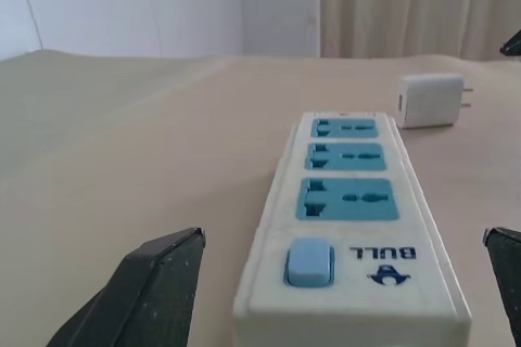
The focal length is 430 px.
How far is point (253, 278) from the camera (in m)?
0.111
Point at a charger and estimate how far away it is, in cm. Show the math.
Pixel: (430, 100)
Edges: (398, 101), (461, 101)
Apparent span = 461 − 398 = 63 px
Real span ≈ 4.8 cm
Distance = focal length × real span ÷ apparent span = 430 × 4.8 ÷ 63 = 32.8 cm
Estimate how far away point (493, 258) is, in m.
0.104
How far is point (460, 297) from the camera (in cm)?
10.4
